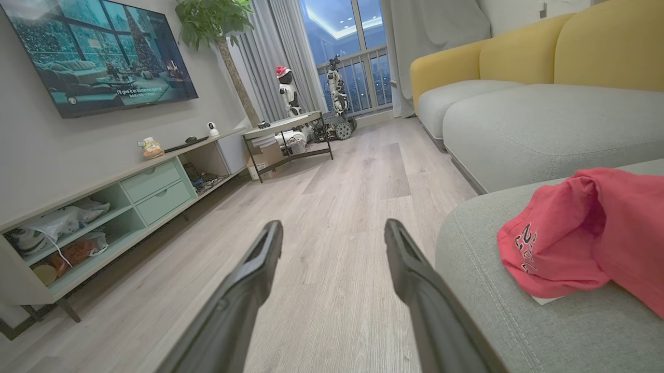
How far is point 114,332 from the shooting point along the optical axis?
97.7 centimetres

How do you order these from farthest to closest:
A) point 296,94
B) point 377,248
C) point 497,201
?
point 296,94 > point 377,248 > point 497,201

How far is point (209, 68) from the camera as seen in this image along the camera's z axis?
2694 mm

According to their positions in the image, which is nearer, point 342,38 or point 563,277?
point 563,277

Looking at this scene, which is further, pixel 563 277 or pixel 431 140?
pixel 431 140

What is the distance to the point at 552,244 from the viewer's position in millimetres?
246

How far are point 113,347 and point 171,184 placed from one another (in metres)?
0.991

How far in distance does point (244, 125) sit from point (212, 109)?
0.457 metres

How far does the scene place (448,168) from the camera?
1.500 metres

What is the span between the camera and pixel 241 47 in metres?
3.268

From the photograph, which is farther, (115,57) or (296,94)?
(296,94)

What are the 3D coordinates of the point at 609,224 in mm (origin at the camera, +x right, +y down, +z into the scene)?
(232, 30, 209)

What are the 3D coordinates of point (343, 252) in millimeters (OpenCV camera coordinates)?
(48, 262, 1040)

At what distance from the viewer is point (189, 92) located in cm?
228.5

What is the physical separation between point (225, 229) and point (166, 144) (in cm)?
100.6

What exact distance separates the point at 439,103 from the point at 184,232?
189.2 centimetres

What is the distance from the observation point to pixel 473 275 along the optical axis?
34.2cm

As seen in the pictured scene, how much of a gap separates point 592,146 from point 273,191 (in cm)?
177.9

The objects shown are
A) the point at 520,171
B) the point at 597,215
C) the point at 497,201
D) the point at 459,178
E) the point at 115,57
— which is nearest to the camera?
the point at 597,215

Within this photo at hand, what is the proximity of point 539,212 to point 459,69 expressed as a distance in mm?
2593

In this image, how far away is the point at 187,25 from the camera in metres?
2.399

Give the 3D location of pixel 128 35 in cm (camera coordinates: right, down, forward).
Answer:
(-146.8, -110.7, 183.0)

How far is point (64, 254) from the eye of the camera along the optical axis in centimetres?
121.0
